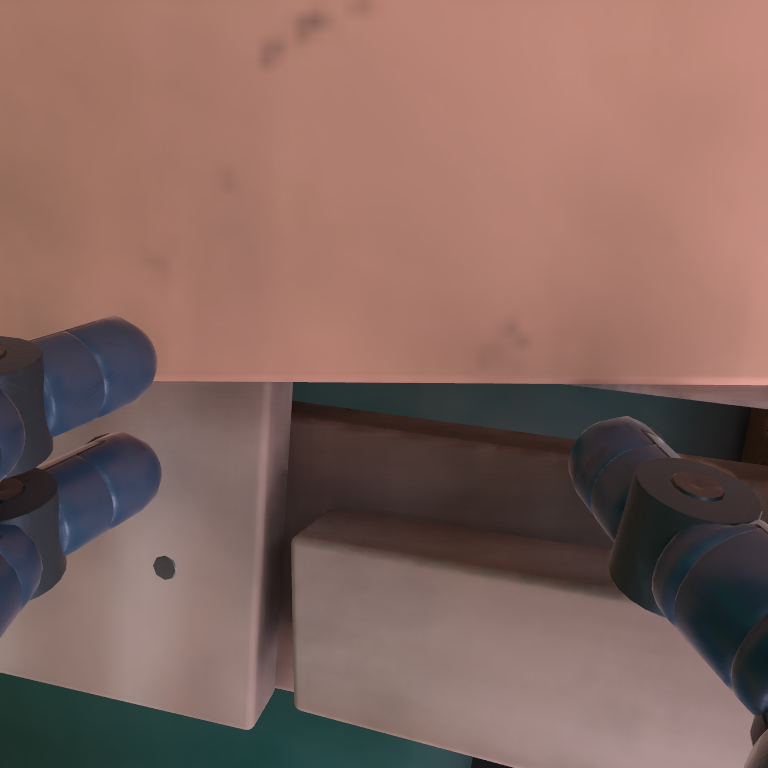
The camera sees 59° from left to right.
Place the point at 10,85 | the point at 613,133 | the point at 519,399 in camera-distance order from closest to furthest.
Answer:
the point at 613,133 → the point at 10,85 → the point at 519,399

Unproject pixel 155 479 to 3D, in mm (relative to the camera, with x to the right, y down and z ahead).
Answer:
(-42, 18, 127)

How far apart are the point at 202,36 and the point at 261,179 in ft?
0.091

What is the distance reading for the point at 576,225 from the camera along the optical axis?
0.119 metres

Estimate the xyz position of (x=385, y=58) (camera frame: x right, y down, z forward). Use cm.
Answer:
(0.0, -5.7, 12.0)

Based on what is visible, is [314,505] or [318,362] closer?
[318,362]

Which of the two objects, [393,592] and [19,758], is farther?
[19,758]

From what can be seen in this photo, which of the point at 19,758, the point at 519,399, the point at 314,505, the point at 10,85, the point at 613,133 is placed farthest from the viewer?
the point at 19,758

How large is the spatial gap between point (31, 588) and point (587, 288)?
0.102m

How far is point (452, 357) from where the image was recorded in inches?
5.03

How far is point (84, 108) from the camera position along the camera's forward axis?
13.3 centimetres

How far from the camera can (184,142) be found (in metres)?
0.131

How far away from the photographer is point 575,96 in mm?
115

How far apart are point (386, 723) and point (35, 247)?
12.9 cm

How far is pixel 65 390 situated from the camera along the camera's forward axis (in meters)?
0.103

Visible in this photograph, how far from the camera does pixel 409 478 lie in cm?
17.2

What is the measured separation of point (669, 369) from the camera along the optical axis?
0.120m

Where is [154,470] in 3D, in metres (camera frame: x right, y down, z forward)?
(-0.042, 0.016, 0.126)

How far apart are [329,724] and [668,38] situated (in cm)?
29.6

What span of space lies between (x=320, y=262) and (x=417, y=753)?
25.5cm

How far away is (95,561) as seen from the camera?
0.175m

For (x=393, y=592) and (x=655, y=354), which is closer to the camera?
(x=655, y=354)

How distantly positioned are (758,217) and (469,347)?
5.2 cm
